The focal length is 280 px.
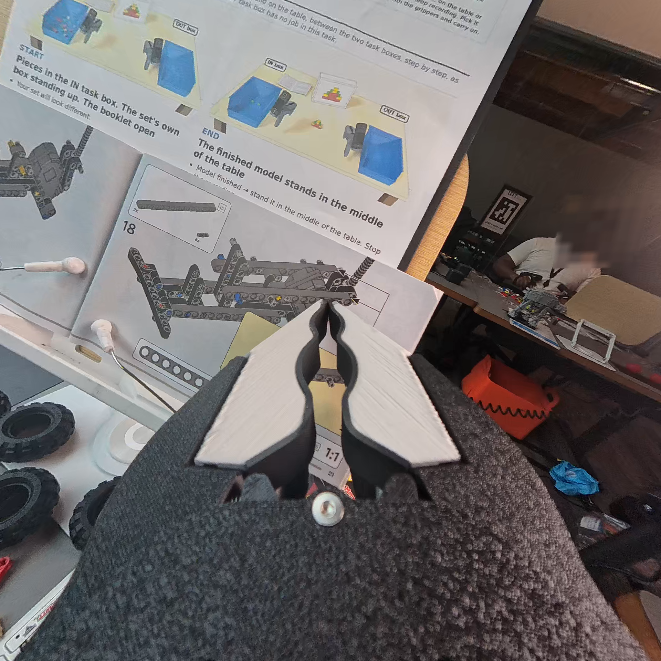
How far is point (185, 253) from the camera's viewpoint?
0.165 m

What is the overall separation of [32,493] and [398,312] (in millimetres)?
312

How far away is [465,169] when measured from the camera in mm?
149

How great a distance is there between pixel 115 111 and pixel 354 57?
0.145 metres

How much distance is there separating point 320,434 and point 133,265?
15.2cm

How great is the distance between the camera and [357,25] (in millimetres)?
151

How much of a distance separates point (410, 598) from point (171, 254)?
186mm

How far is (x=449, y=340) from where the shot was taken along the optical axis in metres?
1.922

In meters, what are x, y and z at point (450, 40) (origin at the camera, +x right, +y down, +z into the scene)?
(0.064, -0.154, 0.147)

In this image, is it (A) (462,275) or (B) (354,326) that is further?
(A) (462,275)

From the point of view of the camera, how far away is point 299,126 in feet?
0.511

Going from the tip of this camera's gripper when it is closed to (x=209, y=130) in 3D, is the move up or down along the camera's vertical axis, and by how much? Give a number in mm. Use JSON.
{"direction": "up", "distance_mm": 102}

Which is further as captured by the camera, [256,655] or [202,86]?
[202,86]

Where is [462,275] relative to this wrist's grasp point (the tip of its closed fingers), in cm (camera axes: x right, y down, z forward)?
(67.5, -26.5, 126.9)

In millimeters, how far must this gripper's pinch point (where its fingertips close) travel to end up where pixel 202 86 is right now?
148

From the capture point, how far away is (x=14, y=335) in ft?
0.538

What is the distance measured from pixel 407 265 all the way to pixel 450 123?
0.077 meters

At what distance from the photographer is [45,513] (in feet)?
0.707

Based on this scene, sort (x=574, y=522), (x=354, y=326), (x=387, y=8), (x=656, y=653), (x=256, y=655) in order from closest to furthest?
(x=256, y=655) → (x=354, y=326) → (x=387, y=8) → (x=656, y=653) → (x=574, y=522)

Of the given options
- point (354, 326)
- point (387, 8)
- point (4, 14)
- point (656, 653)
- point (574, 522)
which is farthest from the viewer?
point (574, 522)

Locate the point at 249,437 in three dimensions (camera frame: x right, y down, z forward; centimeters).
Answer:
(-2.0, 2.7, 6.9)

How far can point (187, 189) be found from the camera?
0.532 feet

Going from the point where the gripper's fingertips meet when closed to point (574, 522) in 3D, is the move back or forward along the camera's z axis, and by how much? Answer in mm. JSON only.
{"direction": "forward", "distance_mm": 1186}

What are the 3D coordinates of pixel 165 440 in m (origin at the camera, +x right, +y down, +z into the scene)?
(-0.041, 0.027, 0.068)

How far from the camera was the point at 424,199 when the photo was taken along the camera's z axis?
0.490 ft

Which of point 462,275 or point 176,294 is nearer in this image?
point 176,294

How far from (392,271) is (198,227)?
116 mm
